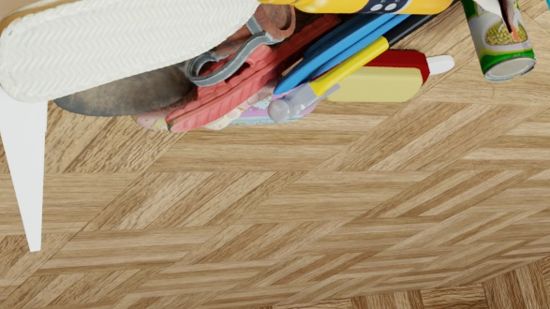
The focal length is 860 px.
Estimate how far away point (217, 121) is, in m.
1.06
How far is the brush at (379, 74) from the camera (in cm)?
120.3
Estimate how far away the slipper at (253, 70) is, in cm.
102.3
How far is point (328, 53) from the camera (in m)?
1.02
